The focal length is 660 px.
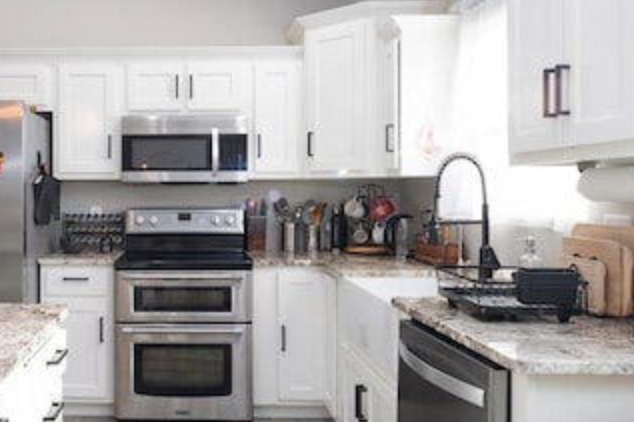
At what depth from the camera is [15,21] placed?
13.9ft

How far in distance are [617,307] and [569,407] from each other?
0.64 m

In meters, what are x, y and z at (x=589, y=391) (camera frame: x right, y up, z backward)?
(0.60, -0.41, -1.60)

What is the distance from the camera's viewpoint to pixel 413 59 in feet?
12.1

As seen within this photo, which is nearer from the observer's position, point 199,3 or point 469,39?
point 469,39

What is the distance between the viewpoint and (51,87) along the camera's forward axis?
12.8 feet

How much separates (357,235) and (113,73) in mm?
1817

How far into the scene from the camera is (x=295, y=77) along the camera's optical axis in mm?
4120

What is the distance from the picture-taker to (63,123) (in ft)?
12.8

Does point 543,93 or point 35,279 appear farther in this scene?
point 35,279

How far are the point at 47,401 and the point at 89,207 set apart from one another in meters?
2.65

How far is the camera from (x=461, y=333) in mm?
1813

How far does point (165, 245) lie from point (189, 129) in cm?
72

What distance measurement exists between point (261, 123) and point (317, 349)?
1.41 metres

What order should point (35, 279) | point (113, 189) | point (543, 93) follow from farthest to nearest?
point (113, 189), point (35, 279), point (543, 93)

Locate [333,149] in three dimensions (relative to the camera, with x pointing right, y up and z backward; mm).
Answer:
(77, 360, -3966)

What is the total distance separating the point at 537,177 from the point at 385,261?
1.08m

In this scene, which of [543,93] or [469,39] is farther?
[469,39]

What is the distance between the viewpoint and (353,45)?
389 cm

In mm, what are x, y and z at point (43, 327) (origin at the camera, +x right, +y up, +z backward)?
(-747, -316, -1706)

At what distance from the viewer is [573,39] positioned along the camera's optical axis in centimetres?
203

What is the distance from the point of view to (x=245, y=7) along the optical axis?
14.6 feet

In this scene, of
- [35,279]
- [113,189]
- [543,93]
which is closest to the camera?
[543,93]
